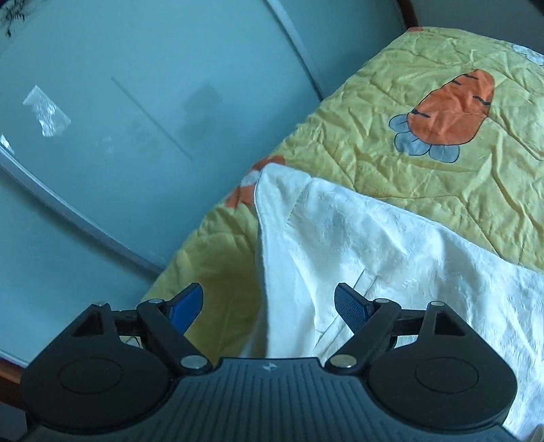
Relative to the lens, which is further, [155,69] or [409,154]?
[155,69]

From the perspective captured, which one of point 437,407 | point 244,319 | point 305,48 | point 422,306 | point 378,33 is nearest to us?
point 437,407

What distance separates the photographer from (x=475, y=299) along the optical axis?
12.8 centimetres

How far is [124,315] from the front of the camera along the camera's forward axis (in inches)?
3.20

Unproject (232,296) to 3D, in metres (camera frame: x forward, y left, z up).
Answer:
(0.240, 0.037, -0.066)

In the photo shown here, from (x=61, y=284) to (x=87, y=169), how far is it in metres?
0.38

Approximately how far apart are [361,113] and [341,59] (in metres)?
0.67

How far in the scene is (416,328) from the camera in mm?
80

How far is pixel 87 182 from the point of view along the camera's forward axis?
47.1 cm

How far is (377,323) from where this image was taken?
7.6 centimetres

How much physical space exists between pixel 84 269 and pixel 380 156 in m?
0.76

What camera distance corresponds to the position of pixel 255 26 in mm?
512

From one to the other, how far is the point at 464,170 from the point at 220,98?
570 mm

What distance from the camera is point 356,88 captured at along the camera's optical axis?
1.027 feet

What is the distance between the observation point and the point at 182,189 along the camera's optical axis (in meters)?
0.64

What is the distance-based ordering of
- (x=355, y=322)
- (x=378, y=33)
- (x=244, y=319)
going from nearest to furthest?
1. (x=355, y=322)
2. (x=244, y=319)
3. (x=378, y=33)

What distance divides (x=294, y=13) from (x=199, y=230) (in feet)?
2.31

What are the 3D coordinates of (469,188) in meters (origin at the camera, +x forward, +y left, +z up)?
(0.174, -0.178, 0.036)

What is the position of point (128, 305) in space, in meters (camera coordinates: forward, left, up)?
(0.729, 0.480, -0.257)

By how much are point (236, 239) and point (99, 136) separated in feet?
1.45

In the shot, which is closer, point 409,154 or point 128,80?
point 409,154

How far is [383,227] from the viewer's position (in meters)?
0.19
